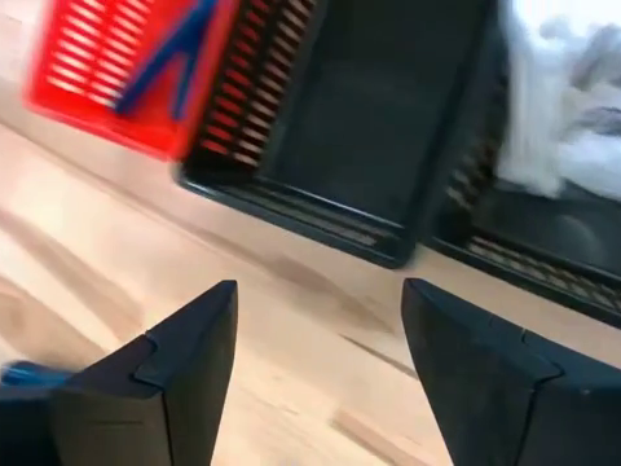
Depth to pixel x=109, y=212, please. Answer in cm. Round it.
27 cm
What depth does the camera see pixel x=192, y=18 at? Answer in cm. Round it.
23 cm
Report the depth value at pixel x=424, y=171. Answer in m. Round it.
0.21 m
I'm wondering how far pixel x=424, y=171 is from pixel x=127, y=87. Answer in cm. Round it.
19 cm
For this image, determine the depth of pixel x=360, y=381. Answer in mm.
212 mm
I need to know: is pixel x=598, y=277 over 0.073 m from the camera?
yes
